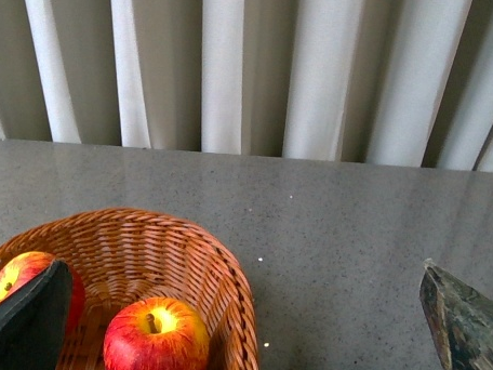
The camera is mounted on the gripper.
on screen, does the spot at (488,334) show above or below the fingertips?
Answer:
Below.
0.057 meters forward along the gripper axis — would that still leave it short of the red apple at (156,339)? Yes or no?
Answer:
Yes.
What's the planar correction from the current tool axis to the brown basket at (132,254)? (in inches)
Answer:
Left: 3.1 inches, then down: 8.1 inches.
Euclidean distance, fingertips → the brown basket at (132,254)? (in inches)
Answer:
13.5 inches.
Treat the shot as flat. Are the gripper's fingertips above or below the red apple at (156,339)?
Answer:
Above.
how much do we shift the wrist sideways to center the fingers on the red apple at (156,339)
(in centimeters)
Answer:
Left: 3.9 centimeters.
